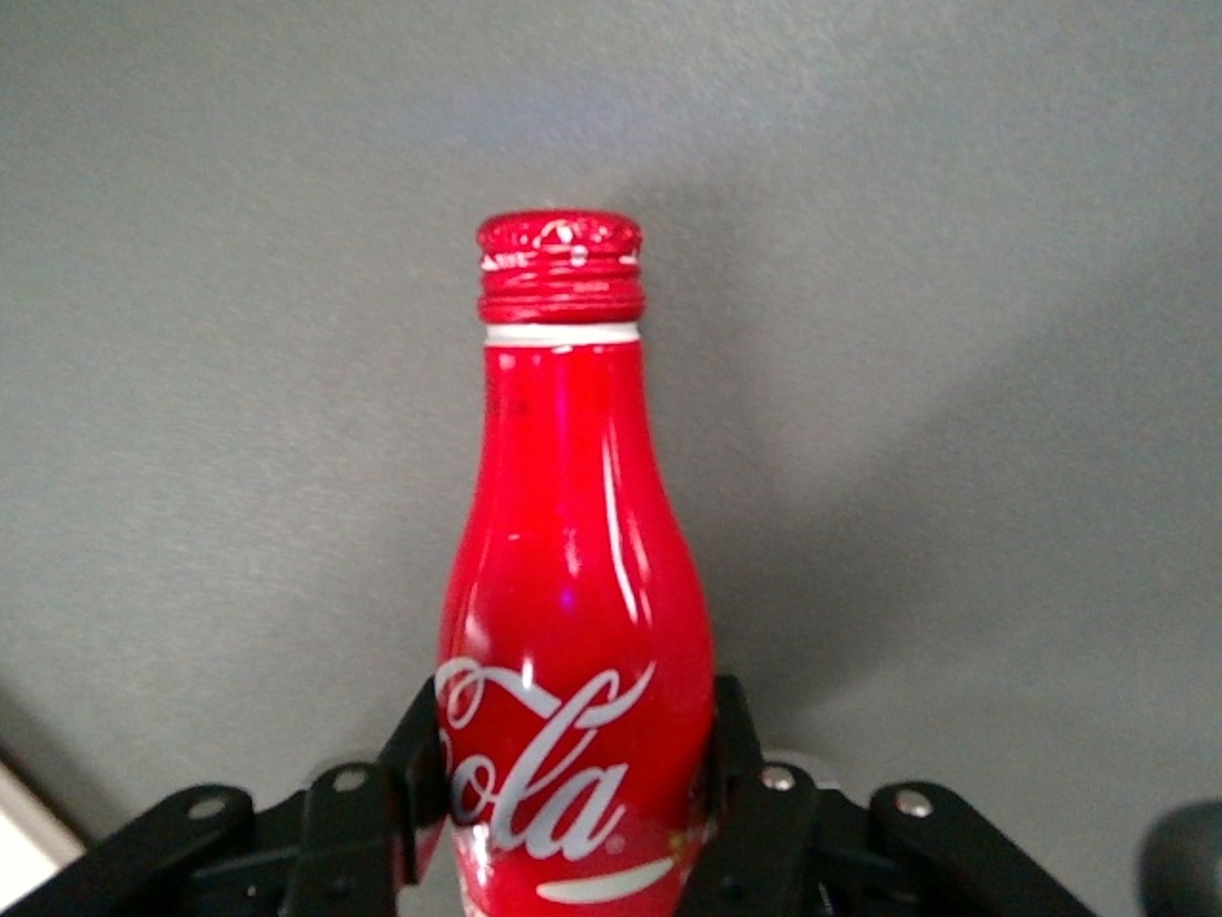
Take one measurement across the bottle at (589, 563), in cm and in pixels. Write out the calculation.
Physical size: about 3.9 cm
Edges: (455, 563), (692, 563)
Size in pixels = 692 - 455 = 237 px
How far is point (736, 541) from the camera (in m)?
0.158
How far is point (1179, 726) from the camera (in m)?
0.158
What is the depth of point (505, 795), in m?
0.114
